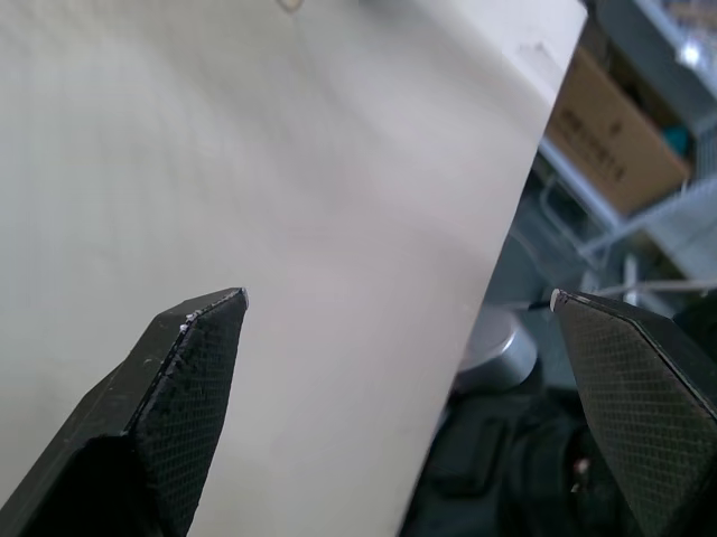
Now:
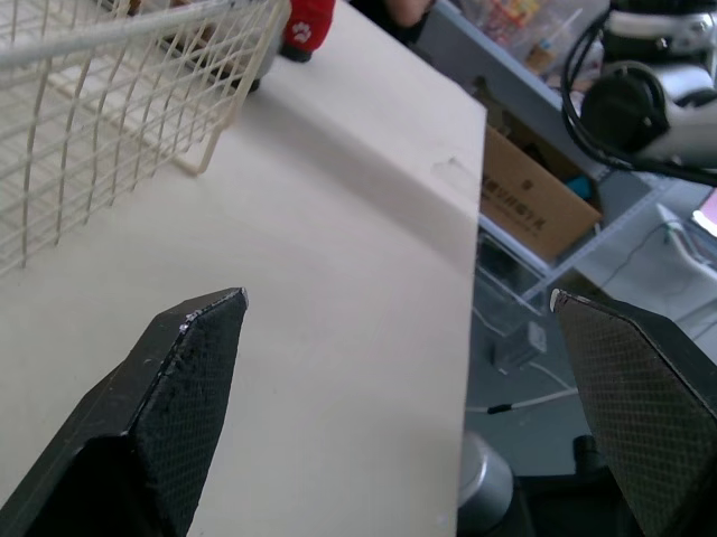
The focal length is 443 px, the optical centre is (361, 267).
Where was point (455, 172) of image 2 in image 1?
[540, 60]
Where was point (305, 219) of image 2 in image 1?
[385, 49]
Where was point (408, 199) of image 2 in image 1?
[487, 66]
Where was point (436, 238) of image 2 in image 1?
[508, 107]
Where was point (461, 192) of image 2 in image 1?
[542, 77]
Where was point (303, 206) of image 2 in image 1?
[385, 38]
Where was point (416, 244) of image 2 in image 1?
[487, 104]
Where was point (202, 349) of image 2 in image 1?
on the gripper
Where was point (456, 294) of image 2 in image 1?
[517, 157]
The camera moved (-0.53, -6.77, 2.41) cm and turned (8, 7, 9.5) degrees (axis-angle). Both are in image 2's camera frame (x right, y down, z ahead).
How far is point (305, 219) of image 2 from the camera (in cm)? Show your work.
Same point in image 1: (385, 49)
Lens distortion: small
Without the rotation = (385, 49) rotated by (-8, -7, -9.5) degrees = (302, 124)
Parallax in y = 124 - 219 = -95 px
Pixels from centre = 124 - 267 = -143 px
Depth = (focal length × move down - pixels from centre × move ahead) / parallax = (443 × (-6.77) - (-143) × 2.41) / (-95) = (-2999.11 - (-344.63)) / (-95) = -2654.48 / (-95) = 27.9 cm
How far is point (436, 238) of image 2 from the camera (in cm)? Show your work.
Same point in image 1: (508, 107)
Lens distortion: small
Without the rotation = (508, 107) rotated by (-8, -7, -9.5) degrees = (424, 161)
Parallax in y = 161 - 238 = -77 px
Pixels from centre = 161 - 267 = -106 px
Depth = (focal length × move down - pixels from centre × move ahead) / parallax = (443 × (-6.77) - (-106) × 2.41) / (-77) = (-2999.11 - (-255.46)) / (-77) = -2743.65 / (-77) = 35.6 cm
